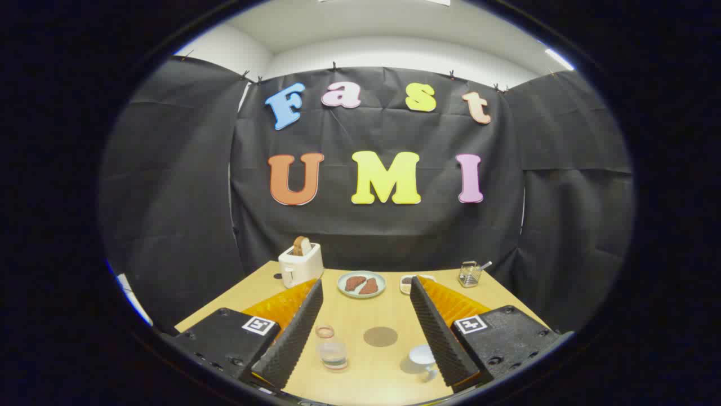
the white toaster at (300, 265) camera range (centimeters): 61.2
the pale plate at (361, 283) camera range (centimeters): 69.8
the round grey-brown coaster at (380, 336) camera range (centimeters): 37.3
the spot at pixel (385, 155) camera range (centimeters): 90.0
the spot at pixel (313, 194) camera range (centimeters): 90.3
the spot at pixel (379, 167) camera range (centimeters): 89.9
